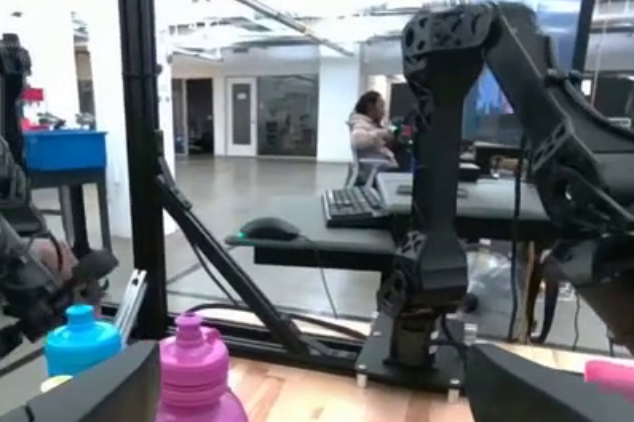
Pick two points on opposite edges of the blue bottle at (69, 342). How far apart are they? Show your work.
True span ≈ 4.3 cm
Edges: (45, 355), (108, 323)
Span in pixels = √((108 - 45)² + (355 - 323)²) = 71 px
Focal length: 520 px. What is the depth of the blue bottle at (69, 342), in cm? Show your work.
Depth = focal length × true span / span in pixels = 520 × 4.3 / 71 = 31.5 cm
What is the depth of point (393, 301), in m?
0.62
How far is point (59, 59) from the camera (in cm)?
437.2
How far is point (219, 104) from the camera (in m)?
5.15
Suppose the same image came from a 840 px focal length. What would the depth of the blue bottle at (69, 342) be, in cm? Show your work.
Depth = focal length × true span / span in pixels = 840 × 4.3 / 71 = 50.9 cm
